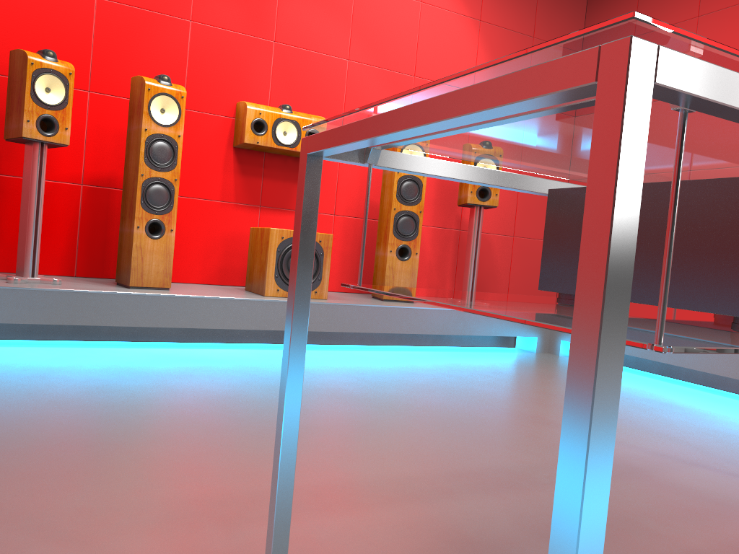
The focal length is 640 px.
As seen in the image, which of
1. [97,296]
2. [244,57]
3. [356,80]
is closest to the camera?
[97,296]

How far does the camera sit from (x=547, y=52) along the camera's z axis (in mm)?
471

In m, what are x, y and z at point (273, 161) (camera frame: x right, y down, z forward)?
(-0.59, -0.71, 3.94)

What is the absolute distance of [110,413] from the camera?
1.83m

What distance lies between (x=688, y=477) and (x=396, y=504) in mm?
891

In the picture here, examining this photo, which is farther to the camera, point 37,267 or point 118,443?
point 37,267

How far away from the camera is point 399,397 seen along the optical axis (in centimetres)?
239

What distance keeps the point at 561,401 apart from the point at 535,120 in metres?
2.10

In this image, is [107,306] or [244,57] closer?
[107,306]

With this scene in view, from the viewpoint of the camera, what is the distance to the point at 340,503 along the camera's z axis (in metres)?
1.34

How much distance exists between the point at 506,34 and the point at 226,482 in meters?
4.18

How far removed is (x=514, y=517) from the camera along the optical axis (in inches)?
53.0

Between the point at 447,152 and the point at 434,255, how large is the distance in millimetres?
3604

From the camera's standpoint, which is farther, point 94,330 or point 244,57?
point 244,57

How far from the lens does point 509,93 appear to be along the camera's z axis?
0.49 meters

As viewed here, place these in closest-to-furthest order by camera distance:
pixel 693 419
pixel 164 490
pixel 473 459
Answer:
1. pixel 164 490
2. pixel 473 459
3. pixel 693 419

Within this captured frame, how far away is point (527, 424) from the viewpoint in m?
2.16

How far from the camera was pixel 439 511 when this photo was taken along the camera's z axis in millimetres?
1341

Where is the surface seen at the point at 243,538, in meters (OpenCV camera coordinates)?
(-0.22, 0.47, 1.14)

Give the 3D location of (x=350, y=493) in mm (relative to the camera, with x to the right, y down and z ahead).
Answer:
(-42, 473, 1395)

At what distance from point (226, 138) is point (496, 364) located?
2.03 meters

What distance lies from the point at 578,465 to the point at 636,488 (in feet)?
4.49

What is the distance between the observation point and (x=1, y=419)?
169 centimetres
